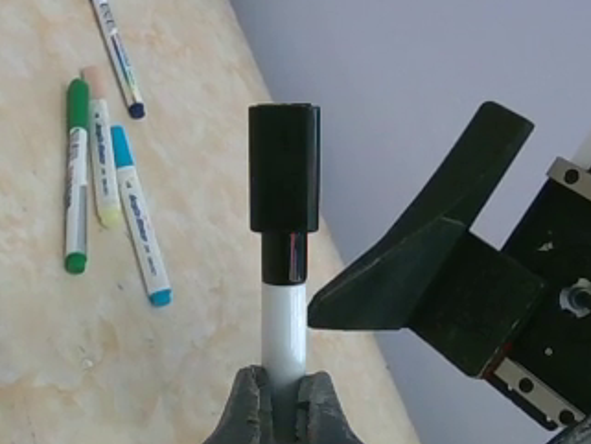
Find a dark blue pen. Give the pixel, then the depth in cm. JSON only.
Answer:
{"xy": [107, 32], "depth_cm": 52.6}

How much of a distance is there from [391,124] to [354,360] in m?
0.285

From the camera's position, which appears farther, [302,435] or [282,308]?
[282,308]

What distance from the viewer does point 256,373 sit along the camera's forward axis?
5.38 inches

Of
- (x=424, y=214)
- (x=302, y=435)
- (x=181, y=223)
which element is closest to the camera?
(x=302, y=435)

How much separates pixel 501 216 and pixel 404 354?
0.594ft

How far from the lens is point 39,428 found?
30.0 centimetres

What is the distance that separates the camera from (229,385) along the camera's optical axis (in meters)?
0.452

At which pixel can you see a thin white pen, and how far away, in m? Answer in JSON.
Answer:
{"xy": [280, 336], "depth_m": 0.137}

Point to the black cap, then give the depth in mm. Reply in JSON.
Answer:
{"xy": [286, 172], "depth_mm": 132}

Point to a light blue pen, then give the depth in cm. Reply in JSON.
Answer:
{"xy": [133, 212], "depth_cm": 43.9}

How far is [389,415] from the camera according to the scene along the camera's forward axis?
68.4 centimetres

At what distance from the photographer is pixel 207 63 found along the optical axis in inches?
27.30

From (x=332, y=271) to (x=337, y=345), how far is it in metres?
0.102

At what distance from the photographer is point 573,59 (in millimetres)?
748

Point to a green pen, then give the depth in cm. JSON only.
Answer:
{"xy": [76, 175], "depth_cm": 40.1}

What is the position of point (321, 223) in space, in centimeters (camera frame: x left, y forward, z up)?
(-2.8, 78.9, -0.3)

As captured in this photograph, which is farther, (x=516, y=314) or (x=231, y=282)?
(x=231, y=282)

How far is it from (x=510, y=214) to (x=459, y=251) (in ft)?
1.579

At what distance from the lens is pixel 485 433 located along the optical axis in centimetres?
75.2

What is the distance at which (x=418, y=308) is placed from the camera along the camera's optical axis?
1.001 ft

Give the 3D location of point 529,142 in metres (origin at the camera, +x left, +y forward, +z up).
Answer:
(-0.241, 0.756, 0.080)
